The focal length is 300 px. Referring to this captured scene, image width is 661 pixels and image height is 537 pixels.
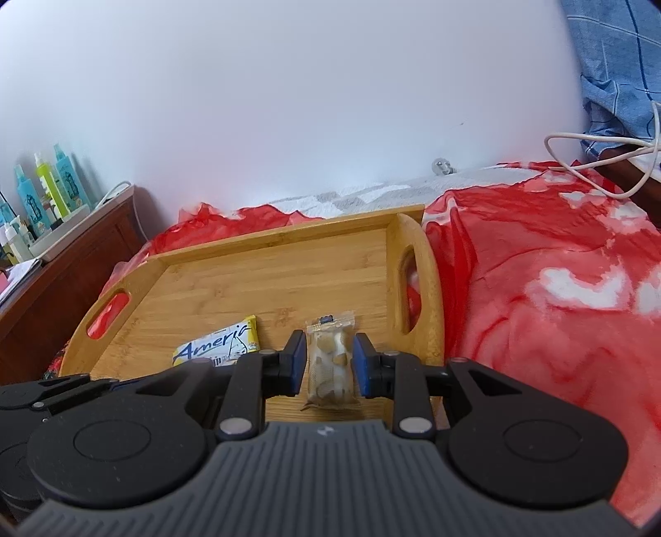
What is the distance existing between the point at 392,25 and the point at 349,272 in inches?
16.59

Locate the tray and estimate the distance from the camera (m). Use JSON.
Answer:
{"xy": [269, 269], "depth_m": 0.312}

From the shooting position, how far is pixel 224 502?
1.40 inches

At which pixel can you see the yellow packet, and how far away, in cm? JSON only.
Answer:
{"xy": [219, 347], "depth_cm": 20.5}

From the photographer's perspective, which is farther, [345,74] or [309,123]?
[309,123]

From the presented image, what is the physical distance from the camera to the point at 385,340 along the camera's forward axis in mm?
195

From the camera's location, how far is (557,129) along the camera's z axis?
1.376 feet

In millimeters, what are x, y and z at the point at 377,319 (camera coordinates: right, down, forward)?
(36, 40, 214)

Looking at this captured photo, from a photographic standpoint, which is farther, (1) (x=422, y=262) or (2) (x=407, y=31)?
(2) (x=407, y=31)

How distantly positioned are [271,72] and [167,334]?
0.450m

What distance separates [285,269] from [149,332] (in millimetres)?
160

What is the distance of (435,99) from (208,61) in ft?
1.361

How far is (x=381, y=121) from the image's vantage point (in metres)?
0.487

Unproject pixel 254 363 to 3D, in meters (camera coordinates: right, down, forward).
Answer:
(-0.022, 0.030, 0.086)

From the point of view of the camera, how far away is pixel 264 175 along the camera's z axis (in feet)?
1.885

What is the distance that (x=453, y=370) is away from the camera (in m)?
0.081

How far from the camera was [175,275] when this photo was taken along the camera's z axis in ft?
1.203

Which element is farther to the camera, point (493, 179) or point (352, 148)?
point (352, 148)

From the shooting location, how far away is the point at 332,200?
18.52 inches
